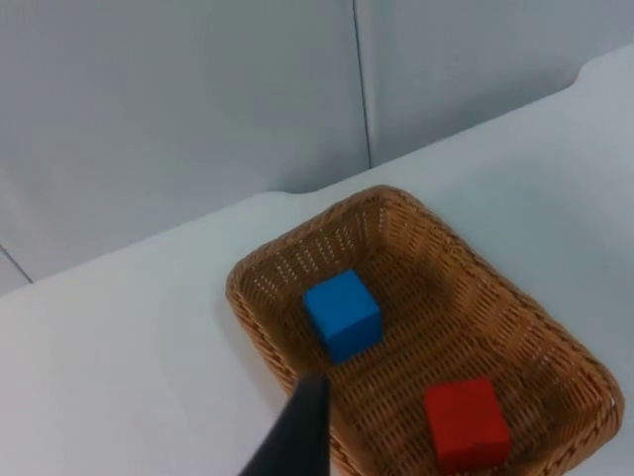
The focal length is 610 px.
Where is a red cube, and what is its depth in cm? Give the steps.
Location: (470, 431)
Edge pixels: (432, 434), (503, 417)
Span in the image = sqrt((503 - 432)^2 + (434 - 417)^2) = 73 px
True span: about 5.1 cm
Distance = focal length * true span / span in the image = 610 * 5.1 / 73 = 42.6 cm
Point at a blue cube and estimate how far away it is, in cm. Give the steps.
Location: (344, 311)
Edge pixels: (327, 280), (363, 349)
Span in the image = sqrt((363 - 327)^2 + (349 - 280)^2) = 78 px
True span: about 6.8 cm
Distance = focal length * true span / span in the image = 610 * 6.8 / 78 = 53.2 cm
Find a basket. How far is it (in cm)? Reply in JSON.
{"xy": [459, 322], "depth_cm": 53.8}
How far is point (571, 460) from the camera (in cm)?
40.2
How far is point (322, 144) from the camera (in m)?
0.674
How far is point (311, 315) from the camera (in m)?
0.513
